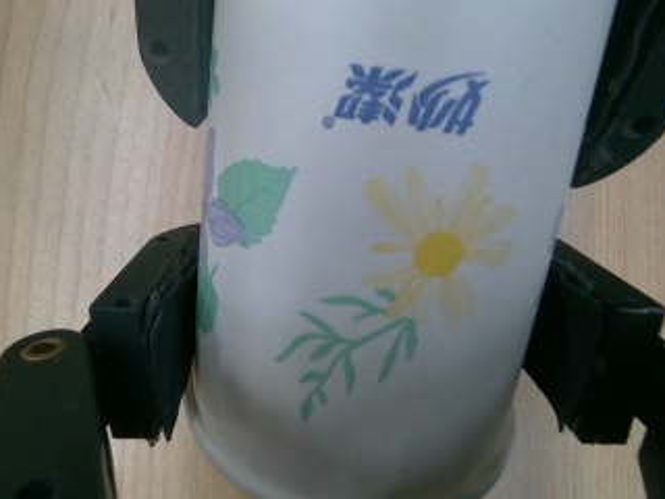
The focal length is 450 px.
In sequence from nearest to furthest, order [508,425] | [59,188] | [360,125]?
1. [360,125]
2. [508,425]
3. [59,188]

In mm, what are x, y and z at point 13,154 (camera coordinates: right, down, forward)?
(-99, -29, 132)

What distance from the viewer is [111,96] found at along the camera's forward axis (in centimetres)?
14.0

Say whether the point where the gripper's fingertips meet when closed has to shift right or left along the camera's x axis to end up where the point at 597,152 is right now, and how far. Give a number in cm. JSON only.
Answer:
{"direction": "right", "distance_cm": 3.2}

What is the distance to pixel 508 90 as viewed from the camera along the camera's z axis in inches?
1.73

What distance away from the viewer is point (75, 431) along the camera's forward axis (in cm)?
4.1

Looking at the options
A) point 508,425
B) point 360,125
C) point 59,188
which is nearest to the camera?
point 360,125

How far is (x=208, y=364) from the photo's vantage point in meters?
0.06

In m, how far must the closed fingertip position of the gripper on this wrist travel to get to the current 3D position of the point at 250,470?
0.06

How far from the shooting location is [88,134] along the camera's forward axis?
0.450 feet

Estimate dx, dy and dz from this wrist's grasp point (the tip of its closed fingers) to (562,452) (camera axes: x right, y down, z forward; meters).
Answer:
(0.073, 0.059, 0.037)

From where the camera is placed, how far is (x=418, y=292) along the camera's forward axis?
4.9 cm

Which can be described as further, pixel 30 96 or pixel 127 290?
pixel 30 96

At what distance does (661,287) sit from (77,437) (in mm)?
186

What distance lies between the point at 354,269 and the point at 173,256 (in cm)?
3.5

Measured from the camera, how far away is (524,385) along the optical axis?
0.501ft

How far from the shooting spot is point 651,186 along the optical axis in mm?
168

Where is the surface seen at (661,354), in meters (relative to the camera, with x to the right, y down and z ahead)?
(0.041, 0.013, 0.059)

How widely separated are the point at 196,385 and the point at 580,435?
0.180ft

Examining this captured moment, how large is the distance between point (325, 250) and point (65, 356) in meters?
0.03

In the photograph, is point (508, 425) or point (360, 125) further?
point (508, 425)

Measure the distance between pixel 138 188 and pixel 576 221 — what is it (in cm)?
14.8

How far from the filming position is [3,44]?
136mm

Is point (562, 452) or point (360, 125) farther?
point (562, 452)

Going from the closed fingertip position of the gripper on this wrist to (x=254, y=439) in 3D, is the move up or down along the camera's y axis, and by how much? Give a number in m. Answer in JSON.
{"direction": "down", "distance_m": 0.017}

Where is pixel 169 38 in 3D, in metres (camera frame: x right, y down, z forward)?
(-0.021, -0.027, 0.056)
